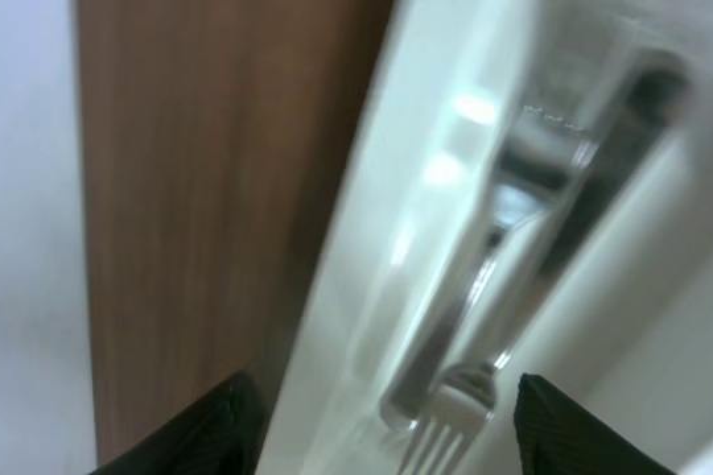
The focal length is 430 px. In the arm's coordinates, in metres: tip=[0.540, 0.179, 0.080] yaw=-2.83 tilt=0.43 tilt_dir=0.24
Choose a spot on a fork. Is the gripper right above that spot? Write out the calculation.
Fork: at (645, 107)
Where the gripper would land: (474, 251)
Error right in the image ≈ 0.046 m
Error up in the image ≈ 0.055 m
Image right, in the arm's axes = (cos(yaw), sin(yaw)) = (cos(-2.83), sin(-2.83)) = (-0.952, -0.307)
Image up, in the arm's axes = (-sin(yaw), cos(yaw)) = (0.307, -0.952)
Move = error right × image right + error up × image up = 0.046 × (-0.952, -0.307) + 0.055 × (0.307, -0.952) = (-0.027, -0.066) m
Target = tip + move = (0.540, 0.179) + (-0.027, -0.066) = (0.513, 0.113) m
Length of the move = √((-0.027)² + (-0.066)²) = 0.071 m
Lined up (within 0.02 m)? 0.071 ≥ 0.02, so no
